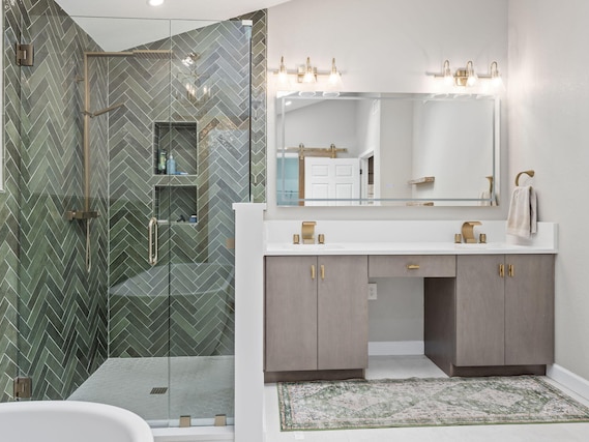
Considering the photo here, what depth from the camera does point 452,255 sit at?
9.41 feet

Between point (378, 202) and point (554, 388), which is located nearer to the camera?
point (554, 388)

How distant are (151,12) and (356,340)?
2.49m

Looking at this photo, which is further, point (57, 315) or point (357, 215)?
point (357, 215)

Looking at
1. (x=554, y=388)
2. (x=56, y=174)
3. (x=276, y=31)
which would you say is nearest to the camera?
(x=56, y=174)

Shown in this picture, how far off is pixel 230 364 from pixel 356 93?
2.22 m

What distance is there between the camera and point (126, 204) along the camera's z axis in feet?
6.84

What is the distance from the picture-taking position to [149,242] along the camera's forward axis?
6.73 ft

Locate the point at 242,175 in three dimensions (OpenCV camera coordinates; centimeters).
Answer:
(-25, -22, 211)

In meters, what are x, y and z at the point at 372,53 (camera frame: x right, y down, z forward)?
(0.58, -1.26, 3.33)

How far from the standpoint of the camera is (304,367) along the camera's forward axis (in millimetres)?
2777

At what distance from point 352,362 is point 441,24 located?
2563 mm

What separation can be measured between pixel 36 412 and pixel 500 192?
3.28m

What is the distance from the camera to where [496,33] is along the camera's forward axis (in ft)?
11.2

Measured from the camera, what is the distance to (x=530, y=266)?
2.91 m

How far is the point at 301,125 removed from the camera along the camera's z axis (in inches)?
129

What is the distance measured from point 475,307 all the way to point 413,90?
165cm

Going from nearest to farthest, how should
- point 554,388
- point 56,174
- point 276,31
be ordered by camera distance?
1. point 56,174
2. point 554,388
3. point 276,31

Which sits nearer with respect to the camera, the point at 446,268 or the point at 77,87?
the point at 77,87

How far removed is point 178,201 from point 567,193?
2360 millimetres

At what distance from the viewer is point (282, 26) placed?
128 inches

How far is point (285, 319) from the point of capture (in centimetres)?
277

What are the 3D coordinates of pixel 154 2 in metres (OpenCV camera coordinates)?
(-0.87, -1.36, 2.74)
